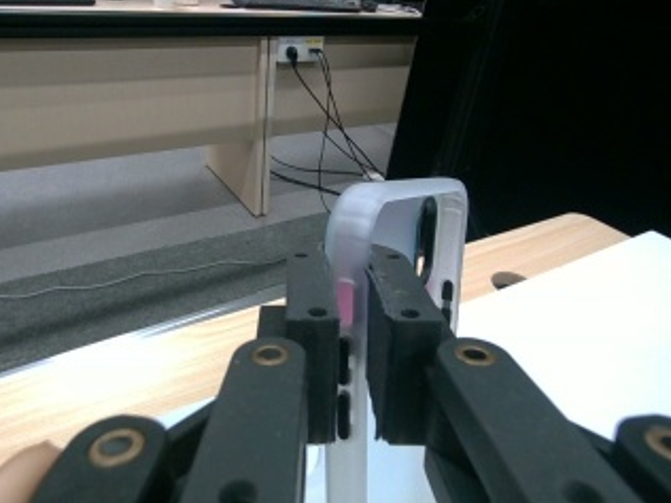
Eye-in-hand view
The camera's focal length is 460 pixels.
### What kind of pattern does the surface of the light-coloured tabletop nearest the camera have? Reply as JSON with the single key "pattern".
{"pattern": "wood grain"}

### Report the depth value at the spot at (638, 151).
1.12 m.

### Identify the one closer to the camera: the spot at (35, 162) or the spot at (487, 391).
The spot at (487, 391).

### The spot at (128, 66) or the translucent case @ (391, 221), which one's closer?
The translucent case @ (391, 221).

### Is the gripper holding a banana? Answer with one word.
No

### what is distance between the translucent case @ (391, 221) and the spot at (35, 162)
1.49 m.

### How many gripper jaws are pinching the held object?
Two jaws

